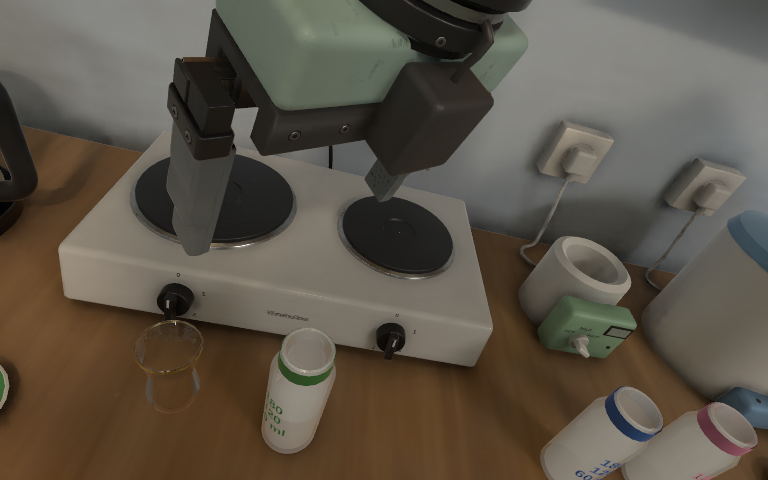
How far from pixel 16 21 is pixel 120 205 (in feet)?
1.192

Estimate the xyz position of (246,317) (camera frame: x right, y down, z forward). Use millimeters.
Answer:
(-149, 84, 460)

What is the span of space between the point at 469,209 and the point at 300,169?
1.082ft

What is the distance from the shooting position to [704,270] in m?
0.584

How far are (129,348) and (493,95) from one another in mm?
581

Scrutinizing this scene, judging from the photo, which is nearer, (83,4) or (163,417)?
(163,417)

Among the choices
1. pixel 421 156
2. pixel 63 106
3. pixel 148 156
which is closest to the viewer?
pixel 421 156

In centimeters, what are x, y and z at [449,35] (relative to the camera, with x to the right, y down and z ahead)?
(1.9, -6.1, 12.5)

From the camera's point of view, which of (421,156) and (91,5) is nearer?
(421,156)

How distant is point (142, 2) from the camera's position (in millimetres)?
571

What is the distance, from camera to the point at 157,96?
2.147 ft

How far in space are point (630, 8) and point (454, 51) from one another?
0.593 meters

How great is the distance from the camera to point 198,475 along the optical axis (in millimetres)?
362

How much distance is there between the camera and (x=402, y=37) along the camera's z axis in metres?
0.127

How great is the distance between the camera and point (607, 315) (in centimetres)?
54.4

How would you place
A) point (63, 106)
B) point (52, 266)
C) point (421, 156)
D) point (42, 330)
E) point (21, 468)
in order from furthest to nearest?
point (63, 106)
point (52, 266)
point (42, 330)
point (21, 468)
point (421, 156)

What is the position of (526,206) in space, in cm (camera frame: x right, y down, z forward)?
(26.2, -6.2, 77.9)

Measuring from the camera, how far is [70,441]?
0.356m

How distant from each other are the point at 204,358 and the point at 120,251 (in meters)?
0.137

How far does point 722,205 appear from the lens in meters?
0.773

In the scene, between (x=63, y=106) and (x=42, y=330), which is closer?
(x=42, y=330)

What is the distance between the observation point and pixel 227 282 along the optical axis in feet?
1.430

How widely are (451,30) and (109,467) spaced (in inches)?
16.41
